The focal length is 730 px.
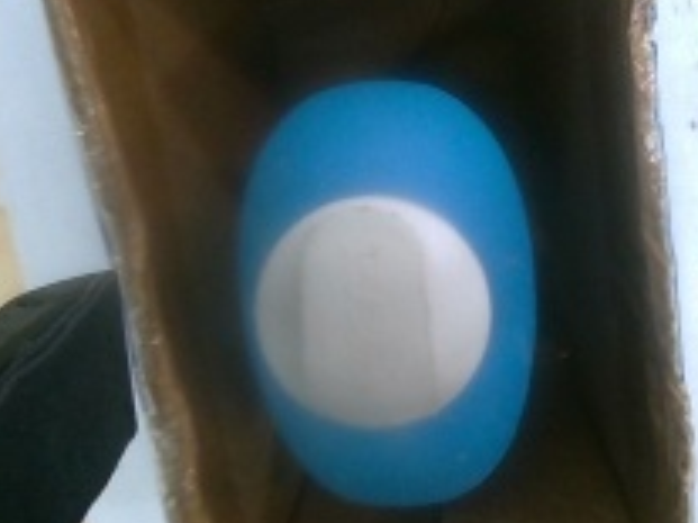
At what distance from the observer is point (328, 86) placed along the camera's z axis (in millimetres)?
282

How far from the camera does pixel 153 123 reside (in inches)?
6.08

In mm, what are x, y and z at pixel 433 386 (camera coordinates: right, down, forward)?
(12, 17, 99)

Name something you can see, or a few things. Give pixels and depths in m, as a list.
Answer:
- blue bottle (392, 318): 0.096 m

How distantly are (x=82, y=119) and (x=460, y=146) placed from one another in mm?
66

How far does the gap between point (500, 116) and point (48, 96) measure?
18.4cm

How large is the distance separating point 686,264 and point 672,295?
0.175 metres

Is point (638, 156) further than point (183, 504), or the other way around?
point (183, 504)

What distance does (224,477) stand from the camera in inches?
6.34

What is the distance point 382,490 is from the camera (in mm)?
137

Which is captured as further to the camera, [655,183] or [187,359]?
[187,359]

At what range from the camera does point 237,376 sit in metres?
0.181

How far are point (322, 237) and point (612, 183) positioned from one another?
0.071m

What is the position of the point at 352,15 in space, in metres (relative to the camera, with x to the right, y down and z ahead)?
(0.002, -0.093, 0.276)

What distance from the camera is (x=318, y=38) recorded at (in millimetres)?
279

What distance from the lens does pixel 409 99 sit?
0.404 ft

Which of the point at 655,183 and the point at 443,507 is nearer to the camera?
the point at 655,183

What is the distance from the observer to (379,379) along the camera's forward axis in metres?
0.098
